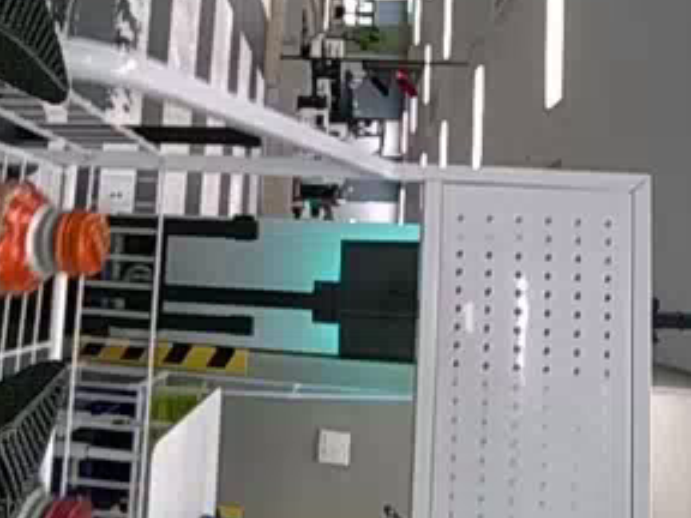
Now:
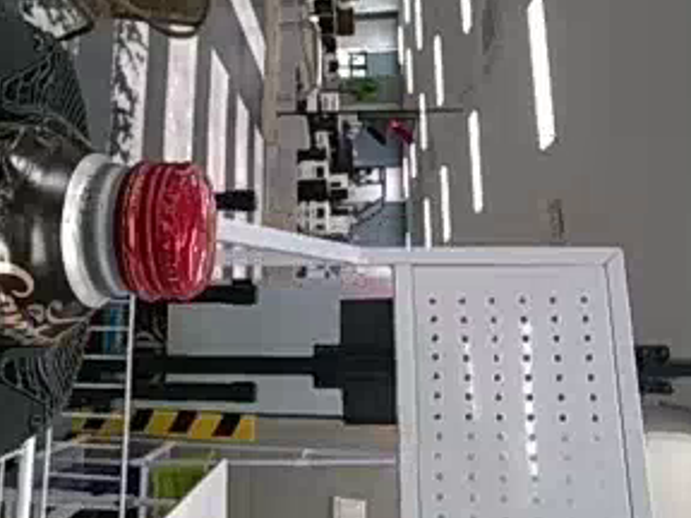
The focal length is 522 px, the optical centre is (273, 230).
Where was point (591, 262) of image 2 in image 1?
[619, 188]
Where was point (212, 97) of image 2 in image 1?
[216, 33]
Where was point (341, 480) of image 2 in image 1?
[330, 413]
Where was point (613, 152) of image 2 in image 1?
[618, 113]
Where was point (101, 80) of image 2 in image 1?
[105, 7]
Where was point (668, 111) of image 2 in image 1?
[680, 73]
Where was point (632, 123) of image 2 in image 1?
[641, 84]
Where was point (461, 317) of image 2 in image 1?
[488, 236]
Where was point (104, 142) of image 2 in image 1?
hidden
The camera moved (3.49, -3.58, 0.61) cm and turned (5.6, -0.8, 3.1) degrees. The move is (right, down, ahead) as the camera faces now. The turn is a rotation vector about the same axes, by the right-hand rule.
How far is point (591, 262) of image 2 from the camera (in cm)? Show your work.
Same point in image 1: (619, 188)
Lens distortion: small
Corrected for the turn = (619, 188) rotated by (-5.6, 0.8, -3.1) degrees = (626, 220)
Disparity in y = 220 − 262 = -42 px
Pixels from centre = 220 − 230 = -10 px
Depth = (focal length × move down − pixels from centre × move ahead) ÷ disparity = (522 × (-3.58) − (-10) × 0.61) ÷ (-42) = (-1868.76 − (-6.1)) ÷ (-42) = -1862.66 ÷ (-42) = 44.3 cm
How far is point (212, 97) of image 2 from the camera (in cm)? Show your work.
Same point in image 1: (216, 33)
Lens distortion: small
Corrected for the turn = (216, 33) rotated by (-5.6, 0.8, -3.1) degrees = (216, 93)
Disparity in x = 216 − 212 = 4 px, too small to triangulate
Depth ≈ 451.9 cm
